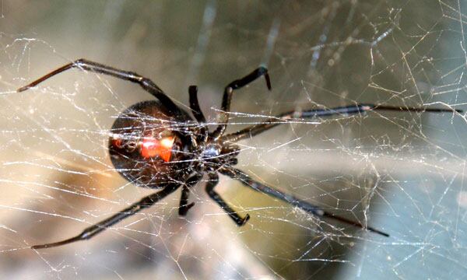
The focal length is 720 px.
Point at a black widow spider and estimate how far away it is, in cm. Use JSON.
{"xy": [191, 146], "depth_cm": 6.7}
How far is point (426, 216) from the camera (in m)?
0.066
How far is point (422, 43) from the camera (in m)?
0.070
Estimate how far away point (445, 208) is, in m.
0.067
